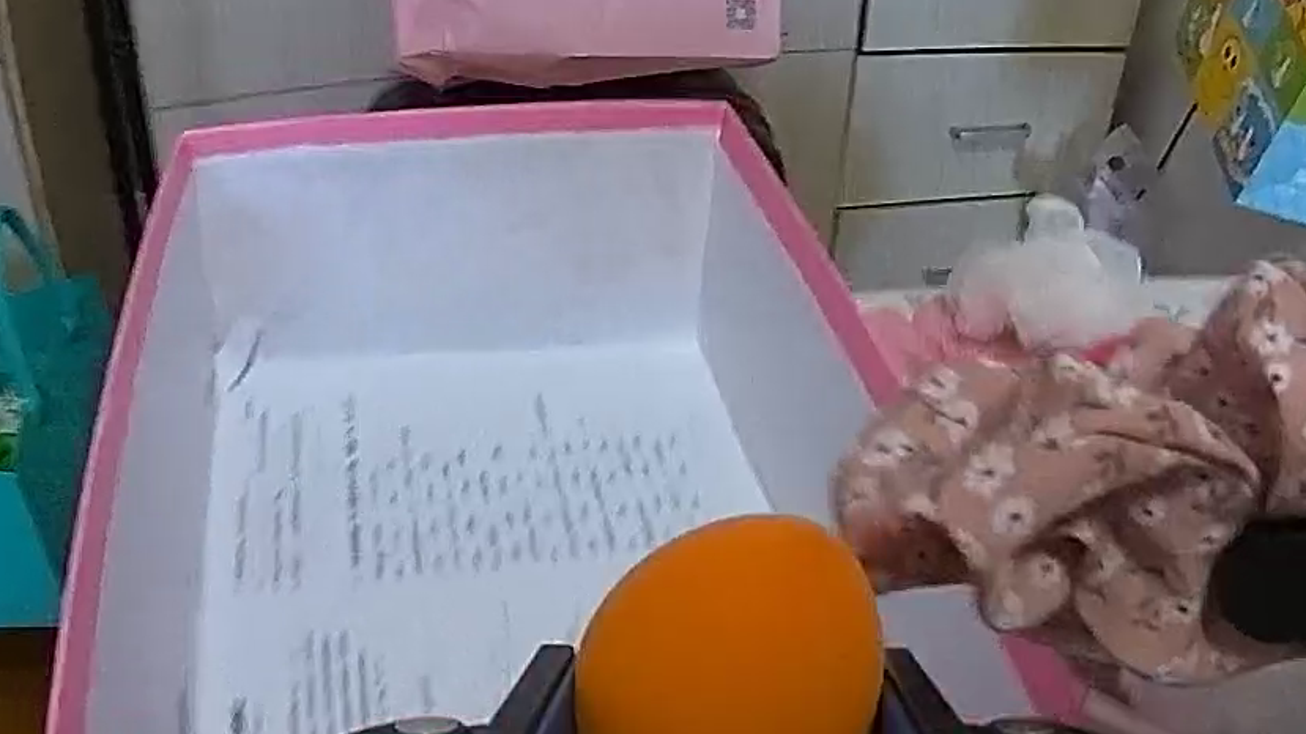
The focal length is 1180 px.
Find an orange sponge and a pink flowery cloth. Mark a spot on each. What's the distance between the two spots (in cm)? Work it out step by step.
Orange sponge: at (731, 662), depth: about 13.1 cm
Pink flowery cloth: at (1073, 484), depth: about 14.9 cm
Offset across the image: about 4.9 cm
Depth offset = 14.9 - 13.1 = 1.8 cm
Total distance = sqrt(offset across the image^2 + depth offset^2) = sqrt(4.9^2 + 1.8^2) = 5.2 cm
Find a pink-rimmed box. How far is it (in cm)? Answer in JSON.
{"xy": [426, 370], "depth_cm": 45.4}
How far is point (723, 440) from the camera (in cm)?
44.2
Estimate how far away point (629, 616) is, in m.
0.14
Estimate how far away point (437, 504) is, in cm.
40.2
